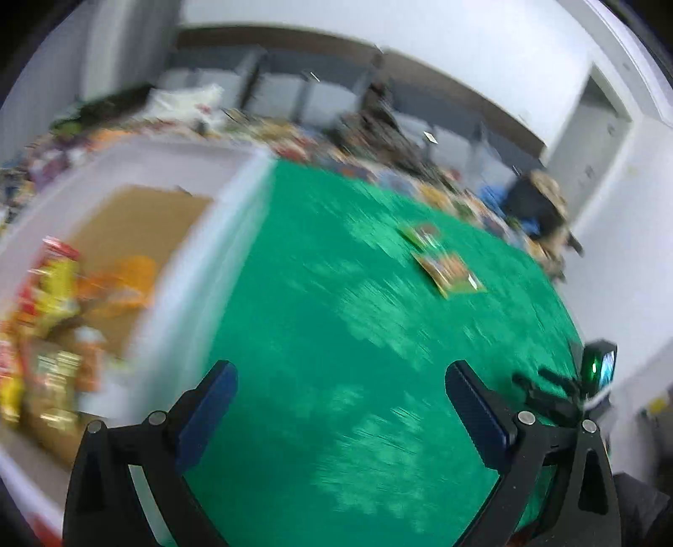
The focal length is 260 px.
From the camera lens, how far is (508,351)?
1.190 feet

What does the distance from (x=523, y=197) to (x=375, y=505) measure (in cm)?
155.7

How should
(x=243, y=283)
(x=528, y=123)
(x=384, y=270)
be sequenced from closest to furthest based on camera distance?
(x=243, y=283) → (x=384, y=270) → (x=528, y=123)

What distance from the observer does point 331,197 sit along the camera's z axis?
50.0 centimetres

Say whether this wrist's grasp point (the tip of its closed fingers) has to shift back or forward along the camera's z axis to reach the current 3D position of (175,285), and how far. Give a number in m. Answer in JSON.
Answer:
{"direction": "forward", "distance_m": 0.023}

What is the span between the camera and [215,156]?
0.328 metres

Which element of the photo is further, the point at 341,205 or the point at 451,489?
the point at 341,205

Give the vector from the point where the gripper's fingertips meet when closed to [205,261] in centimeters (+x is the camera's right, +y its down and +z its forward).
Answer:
(-10.4, -5.7, 5.0)

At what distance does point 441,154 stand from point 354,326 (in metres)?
1.251

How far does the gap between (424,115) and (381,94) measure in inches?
10.02

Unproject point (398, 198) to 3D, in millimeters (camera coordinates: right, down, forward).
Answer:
(144, -226, 603)

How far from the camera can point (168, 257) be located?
280 mm

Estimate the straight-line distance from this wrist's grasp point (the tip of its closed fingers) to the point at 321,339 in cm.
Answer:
15.5

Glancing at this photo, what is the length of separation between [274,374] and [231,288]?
117mm

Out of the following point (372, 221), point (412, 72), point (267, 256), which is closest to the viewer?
point (267, 256)

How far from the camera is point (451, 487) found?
19.8 cm

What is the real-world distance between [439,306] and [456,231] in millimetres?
305

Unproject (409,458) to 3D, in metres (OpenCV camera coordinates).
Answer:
(0.070, 0.169, 0.215)

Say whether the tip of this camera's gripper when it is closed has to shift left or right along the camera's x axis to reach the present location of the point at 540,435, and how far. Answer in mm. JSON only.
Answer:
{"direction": "right", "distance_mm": 62}

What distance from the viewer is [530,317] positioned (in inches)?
18.01

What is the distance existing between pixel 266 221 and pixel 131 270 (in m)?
0.220

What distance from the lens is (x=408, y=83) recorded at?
3.337 feet

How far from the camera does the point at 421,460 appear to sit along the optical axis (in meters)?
0.215

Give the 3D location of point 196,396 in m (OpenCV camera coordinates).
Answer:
(-0.052, 0.039, 0.078)

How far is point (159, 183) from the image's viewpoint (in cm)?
35.0

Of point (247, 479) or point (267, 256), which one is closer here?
point (247, 479)

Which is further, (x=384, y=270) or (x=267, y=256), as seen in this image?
(x=384, y=270)
